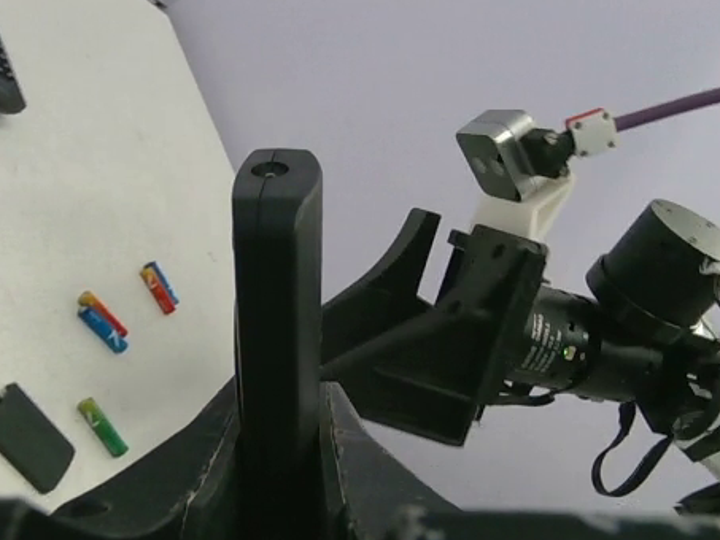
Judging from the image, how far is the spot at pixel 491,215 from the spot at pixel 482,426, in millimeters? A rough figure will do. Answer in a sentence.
Taking depth into account, the spot at pixel 491,215 and the spot at pixel 482,426 are 582 millimeters apart.

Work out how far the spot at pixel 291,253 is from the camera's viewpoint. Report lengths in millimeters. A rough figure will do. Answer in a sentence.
The image puts the spot at pixel 291,253 at a depth of 82 millimeters.

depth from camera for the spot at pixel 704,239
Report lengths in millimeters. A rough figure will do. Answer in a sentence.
The spot at pixel 704,239 lies at roughly 315 millimeters from the camera.

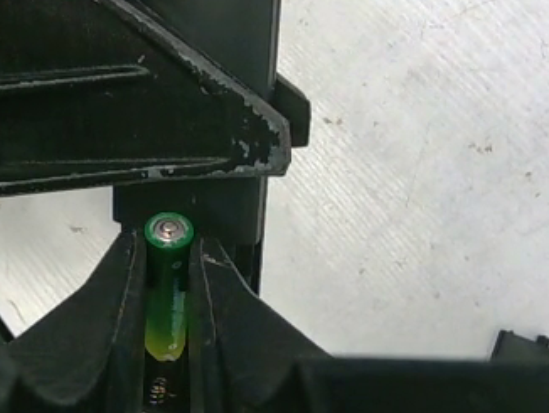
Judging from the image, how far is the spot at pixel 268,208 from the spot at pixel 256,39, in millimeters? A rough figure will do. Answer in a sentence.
Taking depth into account, the spot at pixel 268,208 and the spot at pixel 256,39 are 227 millimeters apart.

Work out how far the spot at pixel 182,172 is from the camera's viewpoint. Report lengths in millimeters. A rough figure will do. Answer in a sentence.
The image puts the spot at pixel 182,172 at a depth of 147 millimeters.

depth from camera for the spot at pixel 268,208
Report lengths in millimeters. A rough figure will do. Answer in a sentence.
The spot at pixel 268,208 lies at roughly 369 millimeters from the camera.

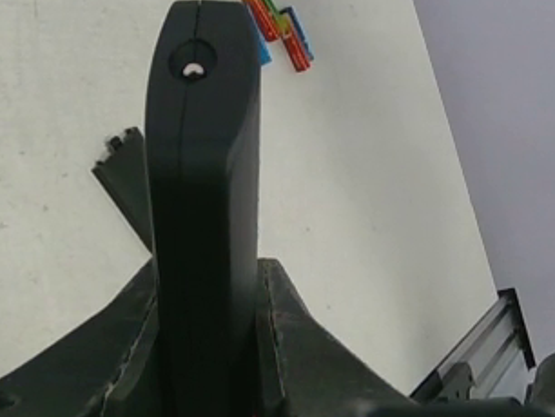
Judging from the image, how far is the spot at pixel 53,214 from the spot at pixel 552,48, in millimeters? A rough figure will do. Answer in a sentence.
Taking depth into account, the spot at pixel 53,214 and the spot at pixel 552,48 are 622 millimeters apart.

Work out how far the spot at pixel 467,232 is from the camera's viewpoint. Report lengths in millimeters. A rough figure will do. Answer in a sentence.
The image puts the spot at pixel 467,232 at a depth of 766 millimeters.

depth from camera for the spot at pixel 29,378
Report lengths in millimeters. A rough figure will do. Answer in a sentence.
The spot at pixel 29,378 lies at roughly 82 millimeters from the camera.

